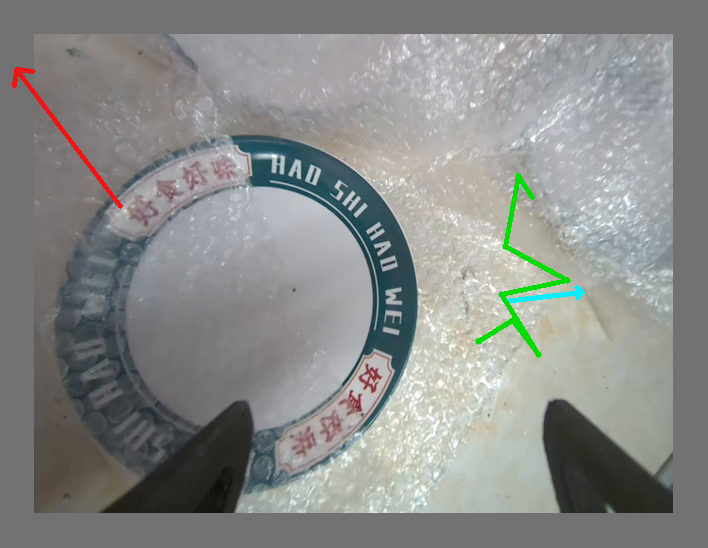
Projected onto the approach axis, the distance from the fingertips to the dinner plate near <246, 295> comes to 9.4 cm.
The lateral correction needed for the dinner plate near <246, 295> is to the left.
